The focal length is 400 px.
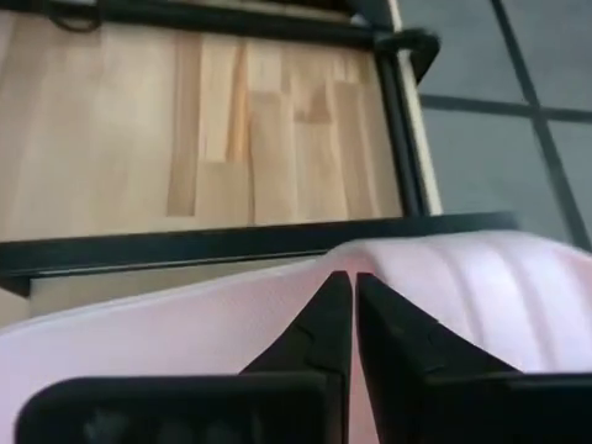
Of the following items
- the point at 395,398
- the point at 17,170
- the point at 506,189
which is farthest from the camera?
the point at 506,189

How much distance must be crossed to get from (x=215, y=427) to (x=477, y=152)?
1.675 metres

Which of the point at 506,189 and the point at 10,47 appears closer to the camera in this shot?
the point at 10,47

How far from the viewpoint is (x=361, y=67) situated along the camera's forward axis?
434mm

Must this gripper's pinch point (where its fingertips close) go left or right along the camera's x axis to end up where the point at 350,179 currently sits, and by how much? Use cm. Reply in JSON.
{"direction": "right", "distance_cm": 3.4}

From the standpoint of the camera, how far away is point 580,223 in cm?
145.7

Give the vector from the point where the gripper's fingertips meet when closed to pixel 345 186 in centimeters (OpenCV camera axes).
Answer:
(2.9, -5.1, 26.4)

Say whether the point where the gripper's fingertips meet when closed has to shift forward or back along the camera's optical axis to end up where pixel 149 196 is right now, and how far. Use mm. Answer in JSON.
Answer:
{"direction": "forward", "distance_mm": 232}

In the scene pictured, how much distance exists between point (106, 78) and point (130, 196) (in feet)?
0.410

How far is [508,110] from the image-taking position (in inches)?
64.31

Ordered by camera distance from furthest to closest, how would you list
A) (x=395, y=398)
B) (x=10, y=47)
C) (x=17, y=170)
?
1. (x=10, y=47)
2. (x=17, y=170)
3. (x=395, y=398)

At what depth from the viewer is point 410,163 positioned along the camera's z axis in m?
0.383

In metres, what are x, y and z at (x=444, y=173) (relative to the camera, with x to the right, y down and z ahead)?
(0.555, -0.182, 1.458)

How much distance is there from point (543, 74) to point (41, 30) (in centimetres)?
201.3

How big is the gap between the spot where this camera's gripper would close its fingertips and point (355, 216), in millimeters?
257

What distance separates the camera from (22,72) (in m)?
0.368

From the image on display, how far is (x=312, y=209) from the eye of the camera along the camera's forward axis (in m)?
0.358

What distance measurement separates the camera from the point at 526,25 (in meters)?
1.885

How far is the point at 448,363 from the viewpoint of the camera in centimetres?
5.9

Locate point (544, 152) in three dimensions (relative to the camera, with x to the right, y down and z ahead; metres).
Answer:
(1.025, -0.287, 1.574)

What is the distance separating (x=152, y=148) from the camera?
1.172 ft

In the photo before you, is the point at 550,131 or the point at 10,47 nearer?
the point at 10,47

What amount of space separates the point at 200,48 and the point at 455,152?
4.296 ft

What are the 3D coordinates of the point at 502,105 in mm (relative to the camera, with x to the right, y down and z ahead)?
(881, -497, 1641)

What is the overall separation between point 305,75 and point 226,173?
142mm

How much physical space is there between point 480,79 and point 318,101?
5.179 feet

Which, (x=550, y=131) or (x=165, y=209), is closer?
(x=165, y=209)
